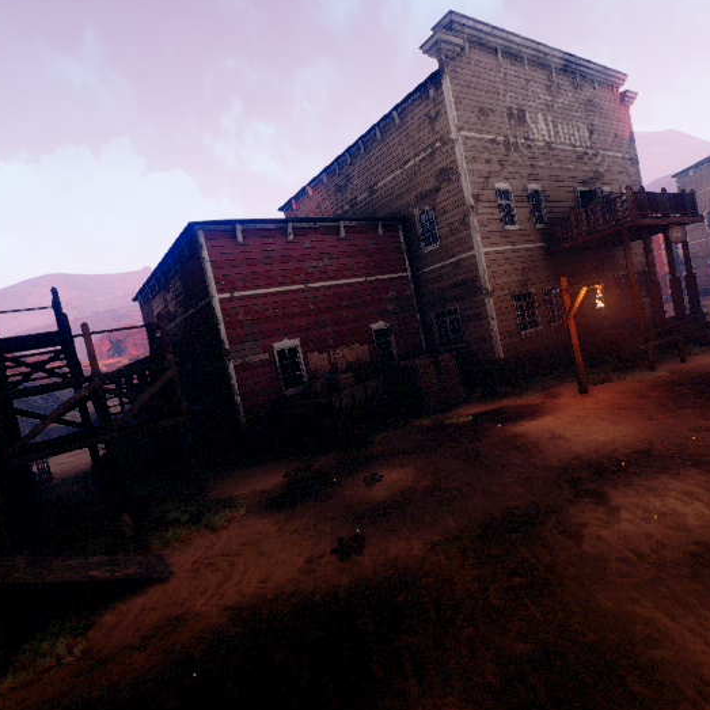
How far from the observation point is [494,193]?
1611 centimetres

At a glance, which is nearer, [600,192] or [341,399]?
[341,399]

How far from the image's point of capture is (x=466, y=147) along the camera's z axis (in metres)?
15.4

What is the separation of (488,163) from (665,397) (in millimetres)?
9844

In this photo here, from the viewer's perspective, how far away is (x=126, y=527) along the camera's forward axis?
8.27 meters

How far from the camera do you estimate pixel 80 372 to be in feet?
34.2

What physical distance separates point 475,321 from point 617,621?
1279 cm

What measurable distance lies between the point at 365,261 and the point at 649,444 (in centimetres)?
1074

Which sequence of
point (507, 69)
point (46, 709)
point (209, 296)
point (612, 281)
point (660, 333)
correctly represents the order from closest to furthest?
point (46, 709)
point (209, 296)
point (660, 333)
point (507, 69)
point (612, 281)

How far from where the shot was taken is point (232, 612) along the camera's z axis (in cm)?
501

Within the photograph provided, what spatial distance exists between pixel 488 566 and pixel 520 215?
588 inches

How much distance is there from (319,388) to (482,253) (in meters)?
7.58

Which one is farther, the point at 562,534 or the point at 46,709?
the point at 562,534

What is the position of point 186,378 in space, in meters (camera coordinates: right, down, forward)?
(-6.56, 0.91, 16.49)

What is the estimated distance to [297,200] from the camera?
23.5m

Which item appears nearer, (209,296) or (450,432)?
(450,432)

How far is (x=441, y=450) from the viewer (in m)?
10.1

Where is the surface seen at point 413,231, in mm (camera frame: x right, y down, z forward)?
(2253, -4841, 17481)

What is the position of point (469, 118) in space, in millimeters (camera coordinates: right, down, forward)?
(3919, -8189, 15693)

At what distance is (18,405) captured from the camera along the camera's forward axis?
1254 inches

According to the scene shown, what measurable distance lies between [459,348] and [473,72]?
978 centimetres

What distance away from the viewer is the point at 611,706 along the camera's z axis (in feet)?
9.89

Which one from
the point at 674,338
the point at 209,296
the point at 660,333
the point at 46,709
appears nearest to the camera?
the point at 46,709
